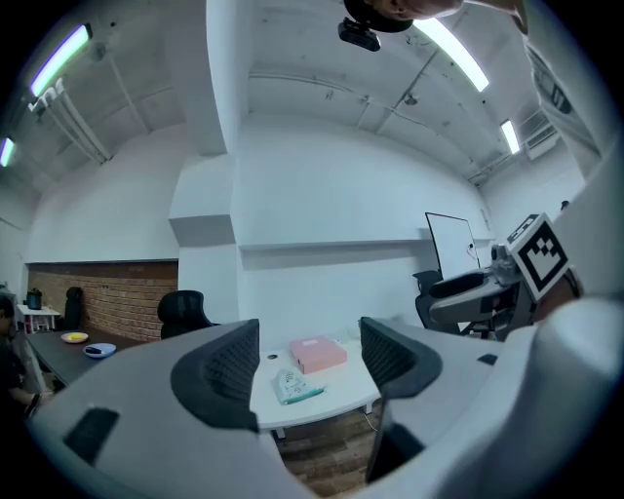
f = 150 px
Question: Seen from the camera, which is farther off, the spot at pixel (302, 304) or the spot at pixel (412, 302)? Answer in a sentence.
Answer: The spot at pixel (412, 302) is the more distant one.

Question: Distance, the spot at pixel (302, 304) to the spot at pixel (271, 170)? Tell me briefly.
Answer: Straight line: 111.5 centimetres.

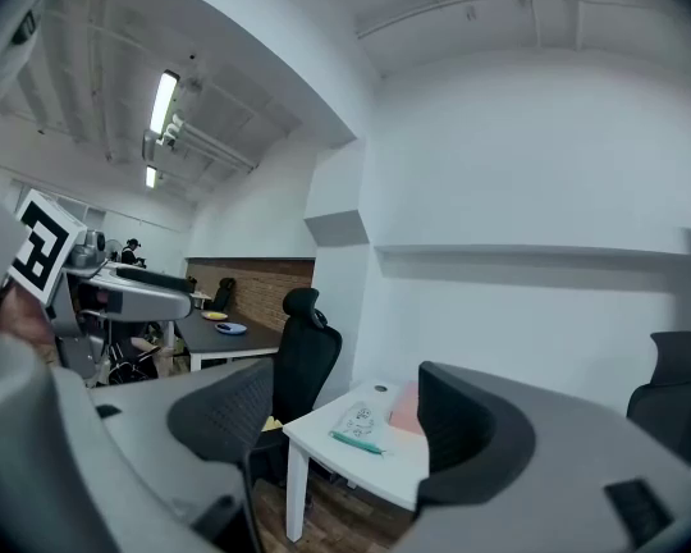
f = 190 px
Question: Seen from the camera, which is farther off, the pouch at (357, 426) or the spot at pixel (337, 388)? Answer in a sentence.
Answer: The spot at pixel (337, 388) is the more distant one.

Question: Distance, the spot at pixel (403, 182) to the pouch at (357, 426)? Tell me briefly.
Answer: Straight line: 116.0 centimetres.

